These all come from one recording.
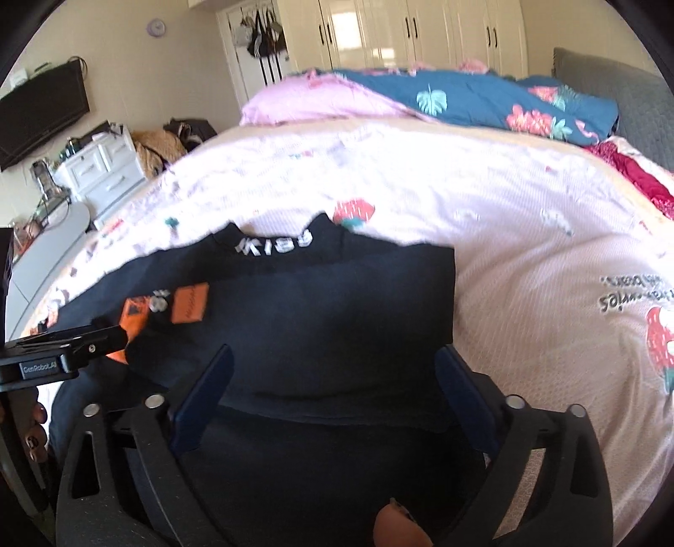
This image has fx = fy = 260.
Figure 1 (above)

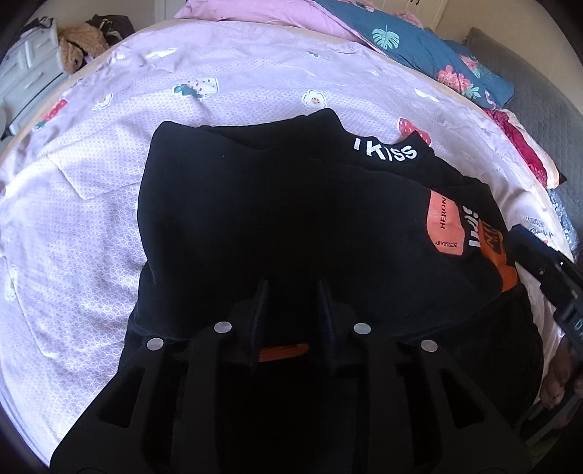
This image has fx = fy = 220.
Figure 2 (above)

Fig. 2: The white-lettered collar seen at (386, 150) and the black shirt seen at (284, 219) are 146 mm apart.
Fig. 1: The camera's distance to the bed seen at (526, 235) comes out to 242 mm.
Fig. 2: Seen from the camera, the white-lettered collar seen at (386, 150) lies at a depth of 208 mm.
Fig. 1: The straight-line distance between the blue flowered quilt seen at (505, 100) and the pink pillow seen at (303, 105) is 804 mm.
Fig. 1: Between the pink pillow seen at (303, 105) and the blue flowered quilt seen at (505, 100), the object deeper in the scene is the pink pillow.
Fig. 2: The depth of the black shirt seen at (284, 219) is 139 mm.
